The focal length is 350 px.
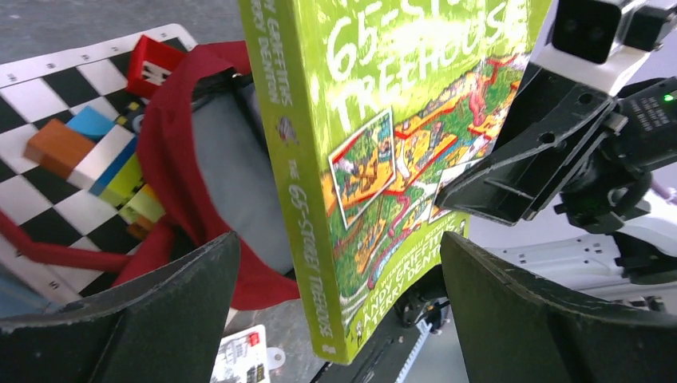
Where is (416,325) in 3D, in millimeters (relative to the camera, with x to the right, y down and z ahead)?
(137, 251, 652)

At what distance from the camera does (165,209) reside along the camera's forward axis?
330mm

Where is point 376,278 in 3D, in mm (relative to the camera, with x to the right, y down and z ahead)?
(17, 46, 185)

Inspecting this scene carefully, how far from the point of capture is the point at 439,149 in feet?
0.586

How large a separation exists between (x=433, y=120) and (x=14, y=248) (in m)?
0.346

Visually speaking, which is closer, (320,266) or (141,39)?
(320,266)

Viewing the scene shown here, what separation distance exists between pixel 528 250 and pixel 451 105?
1.576 ft

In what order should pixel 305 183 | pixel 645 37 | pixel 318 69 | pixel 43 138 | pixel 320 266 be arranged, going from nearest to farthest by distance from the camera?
1. pixel 318 69
2. pixel 305 183
3. pixel 320 266
4. pixel 645 37
5. pixel 43 138

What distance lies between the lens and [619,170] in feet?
0.972

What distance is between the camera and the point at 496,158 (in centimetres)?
20.8

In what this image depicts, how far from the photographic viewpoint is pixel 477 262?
10.5 cm

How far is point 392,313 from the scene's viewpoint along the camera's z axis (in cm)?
61.1

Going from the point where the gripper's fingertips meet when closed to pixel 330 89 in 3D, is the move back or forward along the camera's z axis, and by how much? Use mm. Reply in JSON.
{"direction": "back", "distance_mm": 37}

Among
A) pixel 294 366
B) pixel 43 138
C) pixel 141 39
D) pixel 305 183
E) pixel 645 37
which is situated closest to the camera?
pixel 305 183

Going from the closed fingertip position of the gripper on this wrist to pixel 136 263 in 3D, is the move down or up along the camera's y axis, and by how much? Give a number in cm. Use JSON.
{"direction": "down", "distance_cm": 4.3}

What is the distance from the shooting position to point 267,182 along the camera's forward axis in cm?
46.3

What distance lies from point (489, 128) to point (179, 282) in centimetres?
17.8

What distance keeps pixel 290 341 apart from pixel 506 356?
15.96 inches

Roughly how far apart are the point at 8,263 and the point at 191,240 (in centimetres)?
13.7

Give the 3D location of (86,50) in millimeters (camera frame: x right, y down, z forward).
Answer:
(-286, -158, 379)

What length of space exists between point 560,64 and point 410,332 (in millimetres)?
521

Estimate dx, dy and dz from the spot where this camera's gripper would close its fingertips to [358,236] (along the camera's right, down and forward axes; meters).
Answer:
(0.008, 0.001, 0.006)

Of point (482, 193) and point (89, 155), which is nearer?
point (482, 193)

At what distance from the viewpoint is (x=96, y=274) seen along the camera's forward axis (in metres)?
0.319

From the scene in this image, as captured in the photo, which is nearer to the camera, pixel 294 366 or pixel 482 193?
pixel 482 193

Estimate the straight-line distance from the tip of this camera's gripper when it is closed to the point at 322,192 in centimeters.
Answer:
3.0

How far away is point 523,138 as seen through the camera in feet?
0.699
